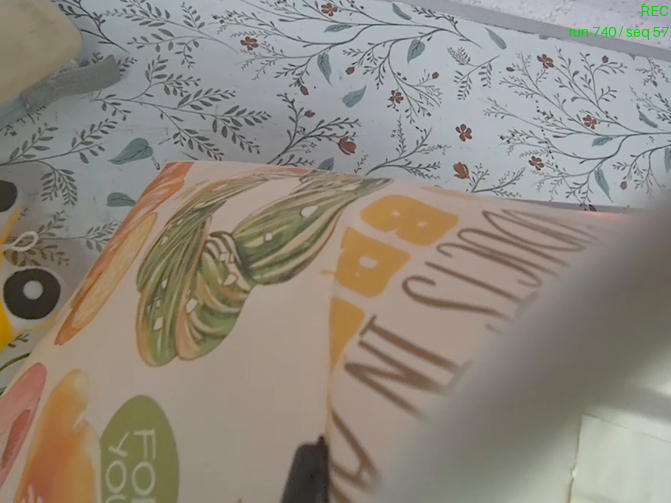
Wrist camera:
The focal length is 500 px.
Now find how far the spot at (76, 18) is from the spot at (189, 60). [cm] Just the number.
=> 9.9
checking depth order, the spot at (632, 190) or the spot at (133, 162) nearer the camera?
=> spot at (133, 162)
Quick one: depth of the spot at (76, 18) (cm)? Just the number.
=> 40.5
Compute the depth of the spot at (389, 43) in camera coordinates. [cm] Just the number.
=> 47.5
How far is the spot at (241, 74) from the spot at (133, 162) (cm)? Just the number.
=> 11.8
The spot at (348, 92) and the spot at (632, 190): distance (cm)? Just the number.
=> 29.1
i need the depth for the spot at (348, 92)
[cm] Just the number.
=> 44.5
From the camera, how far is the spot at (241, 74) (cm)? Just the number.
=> 42.4
